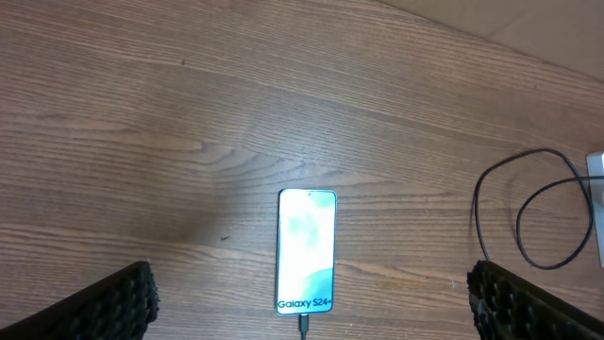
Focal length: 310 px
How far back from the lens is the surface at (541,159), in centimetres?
51.4 cm.
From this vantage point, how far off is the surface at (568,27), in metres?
0.441 m.
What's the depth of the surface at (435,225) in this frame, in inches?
17.8 in.
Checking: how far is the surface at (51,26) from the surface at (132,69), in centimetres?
9.1 cm.
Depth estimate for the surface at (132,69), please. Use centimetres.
35.4 cm.
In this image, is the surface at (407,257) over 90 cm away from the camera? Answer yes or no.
No.
